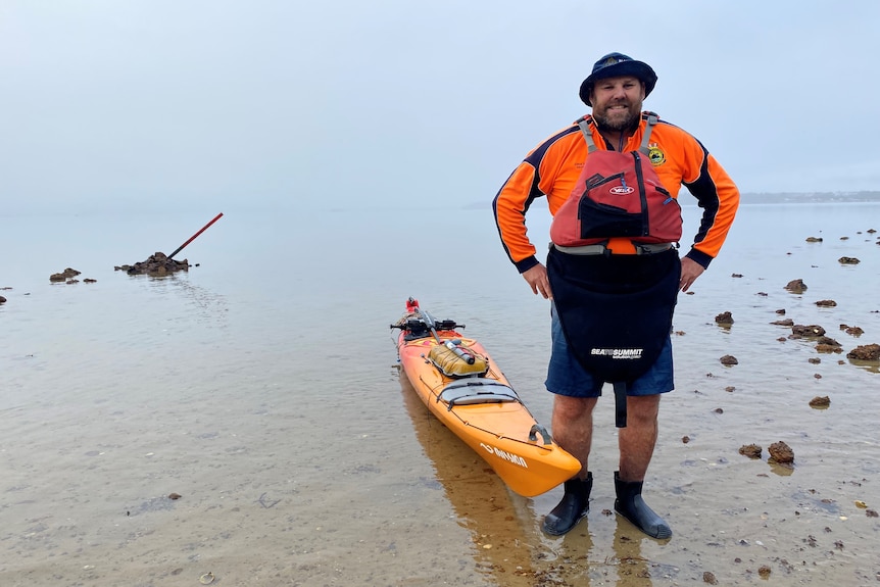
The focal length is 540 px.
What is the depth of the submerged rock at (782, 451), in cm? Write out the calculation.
Endpoints: (767, 452), (794, 452)
Physical span ≈ 25.8 cm
Span in pixels = 794 − 767 = 27 px
Depth = focal length × physical span ÷ span in pixels = 540 × 25.8 ÷ 27 = 516.0 cm
